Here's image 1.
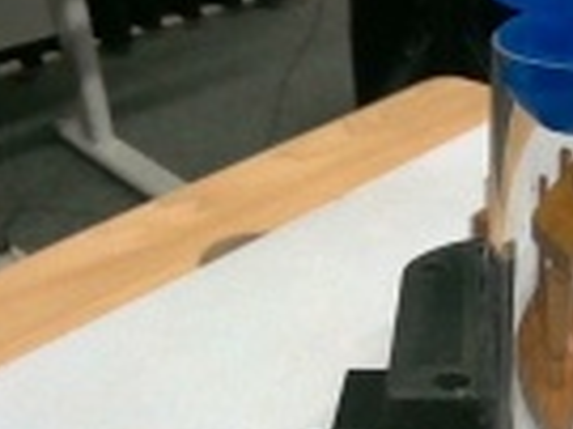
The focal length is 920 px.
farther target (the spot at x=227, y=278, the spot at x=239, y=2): spot at x=239, y=2
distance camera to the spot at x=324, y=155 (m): 0.57
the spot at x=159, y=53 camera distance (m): 2.44
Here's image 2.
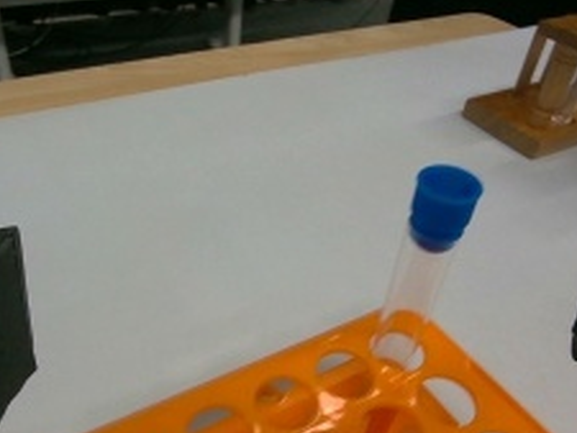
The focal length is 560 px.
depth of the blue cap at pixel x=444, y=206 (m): 0.14
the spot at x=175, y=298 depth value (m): 0.26
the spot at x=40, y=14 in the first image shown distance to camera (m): 1.85
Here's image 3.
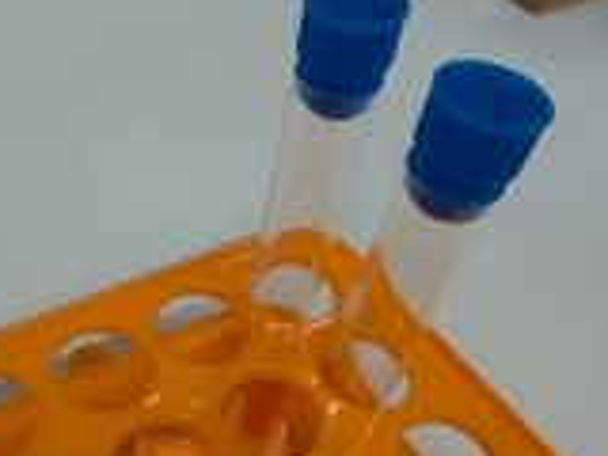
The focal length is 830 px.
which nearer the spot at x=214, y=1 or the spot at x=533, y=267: spot at x=533, y=267
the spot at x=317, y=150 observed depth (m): 0.14
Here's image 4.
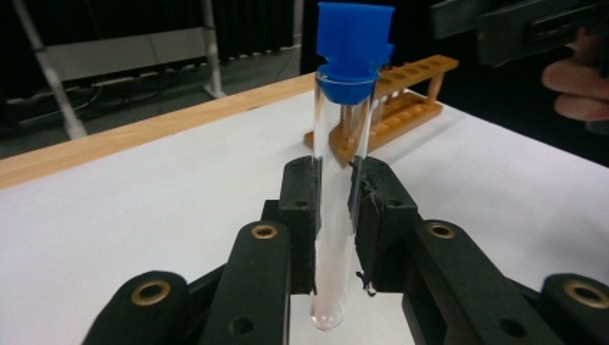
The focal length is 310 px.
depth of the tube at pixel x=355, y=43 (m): 0.06
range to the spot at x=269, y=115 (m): 0.47
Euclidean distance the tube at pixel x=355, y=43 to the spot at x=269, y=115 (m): 0.42
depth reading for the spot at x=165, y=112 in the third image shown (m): 0.29
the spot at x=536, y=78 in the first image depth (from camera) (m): 0.06
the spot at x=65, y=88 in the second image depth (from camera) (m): 0.44
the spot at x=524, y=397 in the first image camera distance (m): 0.08
